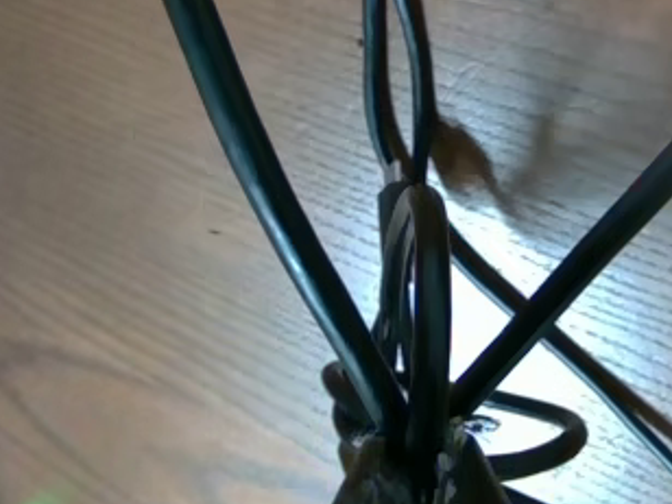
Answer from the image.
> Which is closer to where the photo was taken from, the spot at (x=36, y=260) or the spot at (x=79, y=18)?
The spot at (x=79, y=18) sits closer.
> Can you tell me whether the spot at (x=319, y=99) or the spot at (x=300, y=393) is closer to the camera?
The spot at (x=319, y=99) is closest.
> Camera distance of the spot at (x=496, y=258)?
I'd say 0.21 m.
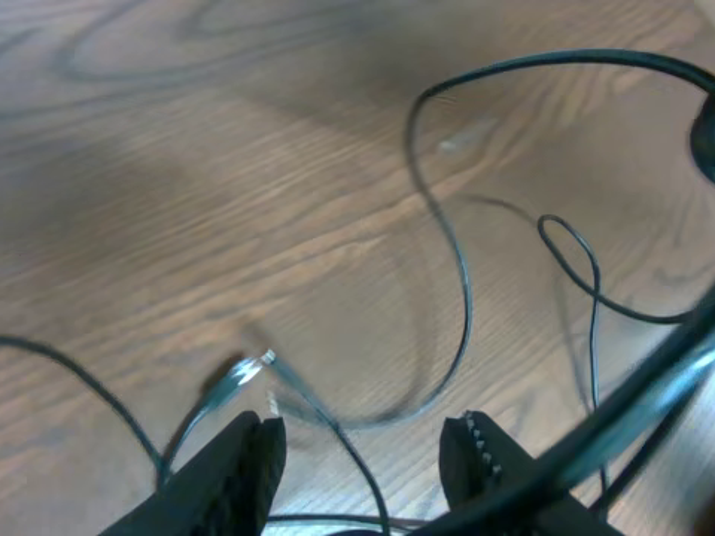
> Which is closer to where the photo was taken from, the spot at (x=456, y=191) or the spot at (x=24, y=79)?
The spot at (x=24, y=79) sits closer.
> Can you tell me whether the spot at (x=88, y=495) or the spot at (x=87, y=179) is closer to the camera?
The spot at (x=88, y=495) is closest.
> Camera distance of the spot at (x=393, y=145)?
I'd say 0.45 m.
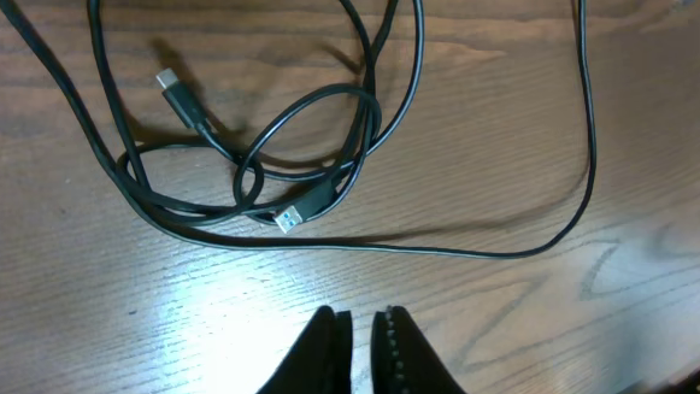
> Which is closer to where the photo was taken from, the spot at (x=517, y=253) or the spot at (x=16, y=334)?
The spot at (x=16, y=334) sits closer.
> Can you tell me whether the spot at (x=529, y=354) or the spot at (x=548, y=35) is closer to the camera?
The spot at (x=548, y=35) is closest.
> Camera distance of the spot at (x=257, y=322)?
I'd say 0.24 m.
